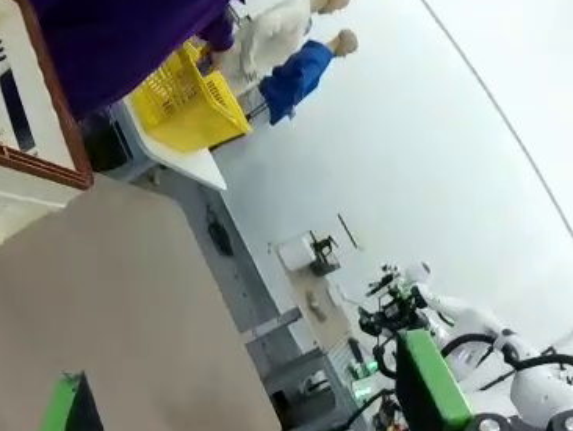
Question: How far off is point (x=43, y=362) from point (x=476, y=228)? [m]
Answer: approx. 3.471 m

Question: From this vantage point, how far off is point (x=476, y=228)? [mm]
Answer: approx. 3683 mm

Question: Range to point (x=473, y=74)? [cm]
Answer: approx. 365.5 cm

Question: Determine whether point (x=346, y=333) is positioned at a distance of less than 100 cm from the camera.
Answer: no

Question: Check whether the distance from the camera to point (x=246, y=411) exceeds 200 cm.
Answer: no

